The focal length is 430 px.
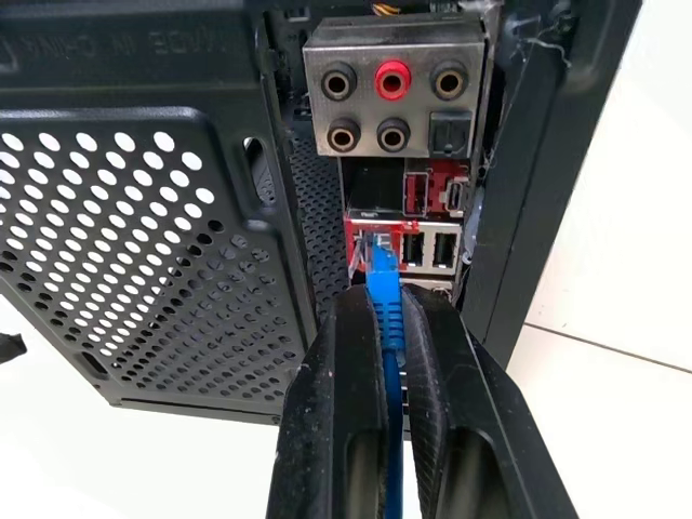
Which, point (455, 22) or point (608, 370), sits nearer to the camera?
point (455, 22)

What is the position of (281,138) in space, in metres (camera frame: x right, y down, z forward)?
(-0.015, -0.031, 0.109)

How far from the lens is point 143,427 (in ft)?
0.714

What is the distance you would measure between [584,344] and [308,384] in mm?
209

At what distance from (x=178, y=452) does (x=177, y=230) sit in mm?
132

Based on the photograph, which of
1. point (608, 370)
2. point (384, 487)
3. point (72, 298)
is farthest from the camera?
point (608, 370)

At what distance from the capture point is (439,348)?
0.069m

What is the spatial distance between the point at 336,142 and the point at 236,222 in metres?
0.039

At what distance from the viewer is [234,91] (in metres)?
0.100

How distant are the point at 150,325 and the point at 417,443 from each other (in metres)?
0.133

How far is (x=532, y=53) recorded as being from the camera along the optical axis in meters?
0.087

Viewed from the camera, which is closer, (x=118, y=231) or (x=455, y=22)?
(x=455, y=22)

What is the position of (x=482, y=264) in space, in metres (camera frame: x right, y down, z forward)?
(0.042, 0.001, 0.125)

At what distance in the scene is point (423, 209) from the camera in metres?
0.119

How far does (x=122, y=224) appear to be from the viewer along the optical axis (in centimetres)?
13.3

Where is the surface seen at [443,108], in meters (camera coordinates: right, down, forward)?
(0.024, -0.035, 0.100)

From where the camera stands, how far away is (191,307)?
6.21 inches

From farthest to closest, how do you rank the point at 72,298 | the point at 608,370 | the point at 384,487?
1. the point at 608,370
2. the point at 72,298
3. the point at 384,487

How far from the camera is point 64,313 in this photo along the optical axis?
0.565 feet

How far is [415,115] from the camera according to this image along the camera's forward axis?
0.335 feet

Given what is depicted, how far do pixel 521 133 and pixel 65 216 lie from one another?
0.134 meters

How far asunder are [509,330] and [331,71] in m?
0.099

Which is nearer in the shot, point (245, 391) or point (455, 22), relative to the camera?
point (455, 22)
